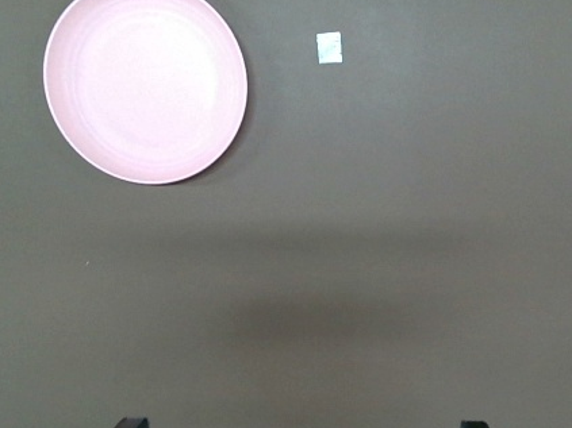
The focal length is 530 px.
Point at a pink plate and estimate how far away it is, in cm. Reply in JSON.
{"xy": [144, 66], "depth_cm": 53.0}
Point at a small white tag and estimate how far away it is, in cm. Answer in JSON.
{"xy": [327, 39], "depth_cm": 53.2}
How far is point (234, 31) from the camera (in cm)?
53.0
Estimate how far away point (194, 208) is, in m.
0.56
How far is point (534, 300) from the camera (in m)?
0.59
